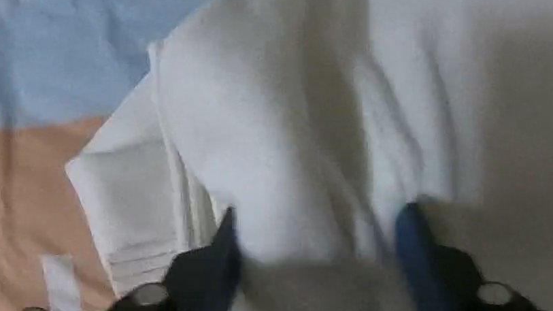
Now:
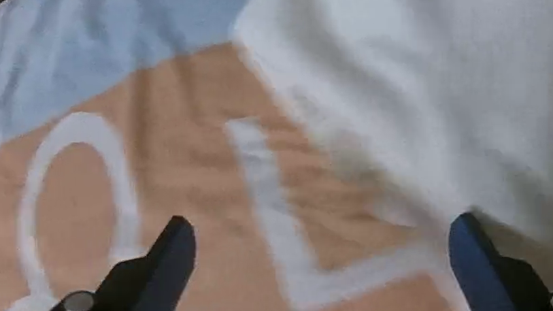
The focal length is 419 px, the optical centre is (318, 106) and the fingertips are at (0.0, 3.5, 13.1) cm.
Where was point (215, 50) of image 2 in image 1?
[44, 134]
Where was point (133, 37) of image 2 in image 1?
out of view
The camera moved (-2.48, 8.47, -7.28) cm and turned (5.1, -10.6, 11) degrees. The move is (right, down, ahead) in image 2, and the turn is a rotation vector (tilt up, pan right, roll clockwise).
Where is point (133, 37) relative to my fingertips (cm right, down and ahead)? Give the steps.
Match in image 1: out of view, so can't triangulate
Estimated depth ≈ 28.0 cm
Right of the camera ≈ -13.4 cm
Down from the camera ≈ -5.0 cm
From the fingertips = (right, down, depth) - fingertips = (-13.4, -5.0, 28.0) - (0.0, 3.5, 13.1) = (-13.4, -8.5, 14.9) cm
Between the fingers? no
